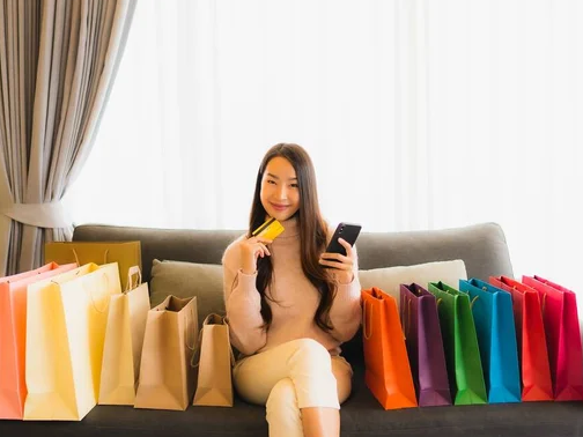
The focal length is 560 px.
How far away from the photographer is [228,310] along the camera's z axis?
1.77 metres

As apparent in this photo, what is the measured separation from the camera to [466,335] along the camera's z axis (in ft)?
5.49

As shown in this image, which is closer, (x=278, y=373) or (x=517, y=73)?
(x=278, y=373)

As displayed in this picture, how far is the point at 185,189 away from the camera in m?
2.58

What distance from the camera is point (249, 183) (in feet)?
8.45

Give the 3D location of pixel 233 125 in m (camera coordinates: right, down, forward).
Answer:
(-0.27, -0.42, 2.56)

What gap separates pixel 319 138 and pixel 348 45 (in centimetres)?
44

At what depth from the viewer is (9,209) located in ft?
7.71

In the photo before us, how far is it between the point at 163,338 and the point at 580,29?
7.50 ft

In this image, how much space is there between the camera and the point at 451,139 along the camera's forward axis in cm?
262

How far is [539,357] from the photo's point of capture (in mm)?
1686

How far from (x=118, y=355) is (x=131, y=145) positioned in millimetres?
1180

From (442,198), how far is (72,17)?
1.80 m

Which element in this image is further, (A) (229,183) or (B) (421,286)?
(A) (229,183)

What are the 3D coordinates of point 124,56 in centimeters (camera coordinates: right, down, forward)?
(-76, -74, 256)

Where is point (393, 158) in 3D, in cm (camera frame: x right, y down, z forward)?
(48, -28, 263)

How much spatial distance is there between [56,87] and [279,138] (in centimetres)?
97

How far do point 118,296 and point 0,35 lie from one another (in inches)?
52.0

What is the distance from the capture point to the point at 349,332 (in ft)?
6.00

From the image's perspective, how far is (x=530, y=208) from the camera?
2.64 meters

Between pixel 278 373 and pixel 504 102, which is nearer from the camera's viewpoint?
pixel 278 373
